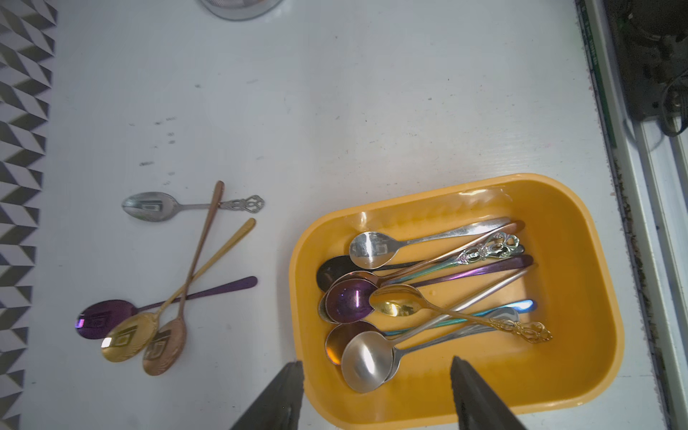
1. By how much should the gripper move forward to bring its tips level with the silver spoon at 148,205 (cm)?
About 21.1cm along the axis.
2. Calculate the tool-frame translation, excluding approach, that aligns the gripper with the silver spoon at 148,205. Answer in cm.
Shift 25.8cm left and 2.2cm down.
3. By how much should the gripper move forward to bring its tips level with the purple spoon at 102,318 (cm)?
About 14.2cm along the axis.
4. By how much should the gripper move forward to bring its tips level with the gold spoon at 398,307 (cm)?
About 11.0cm along the axis.
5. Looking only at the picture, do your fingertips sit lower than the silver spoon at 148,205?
Yes.
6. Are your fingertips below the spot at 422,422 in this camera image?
No.
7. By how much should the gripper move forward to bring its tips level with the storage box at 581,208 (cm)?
About 10.6cm along the axis.
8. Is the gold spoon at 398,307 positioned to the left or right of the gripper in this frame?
My answer: right.
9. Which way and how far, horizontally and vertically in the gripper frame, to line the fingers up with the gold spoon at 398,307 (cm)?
Move the gripper 3.7cm right and 7.9cm down.
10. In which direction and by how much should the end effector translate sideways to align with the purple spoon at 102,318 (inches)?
11.8in left or so.
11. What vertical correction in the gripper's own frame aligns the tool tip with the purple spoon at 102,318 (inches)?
It's 5.0in down in the gripper's frame.
